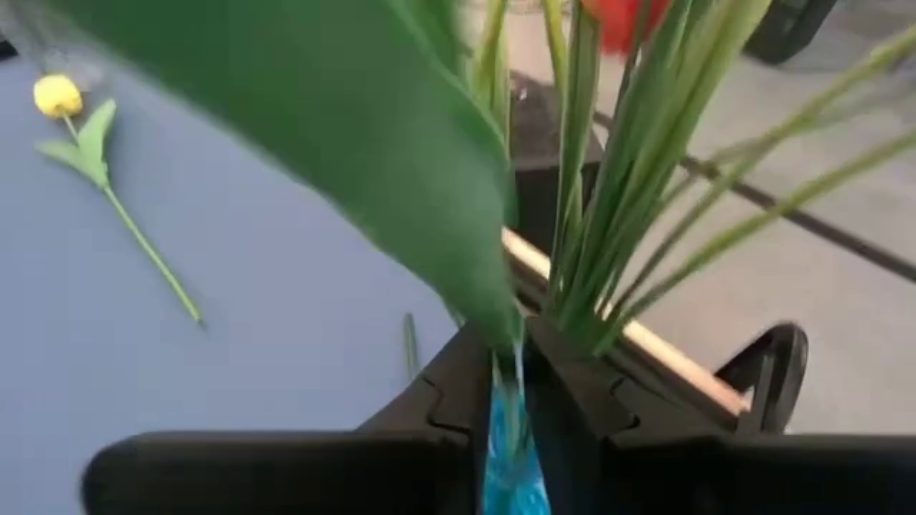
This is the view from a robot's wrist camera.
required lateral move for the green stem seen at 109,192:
Left.
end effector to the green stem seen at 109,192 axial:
268 millimeters.
